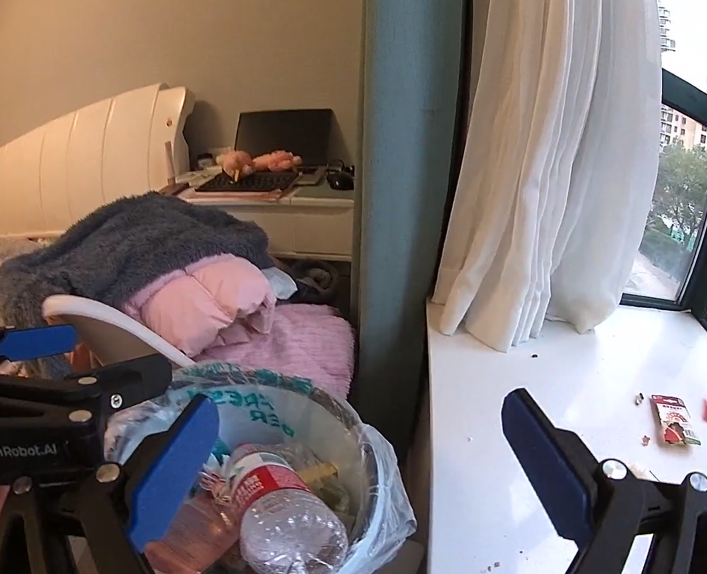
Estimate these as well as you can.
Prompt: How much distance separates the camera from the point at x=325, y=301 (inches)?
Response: 29.4 in

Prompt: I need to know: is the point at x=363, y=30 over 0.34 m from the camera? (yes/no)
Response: yes

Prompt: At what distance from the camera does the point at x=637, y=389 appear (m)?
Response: 0.437 m

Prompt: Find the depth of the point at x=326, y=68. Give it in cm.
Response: 99.4 cm

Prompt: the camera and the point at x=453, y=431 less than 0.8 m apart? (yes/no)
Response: yes

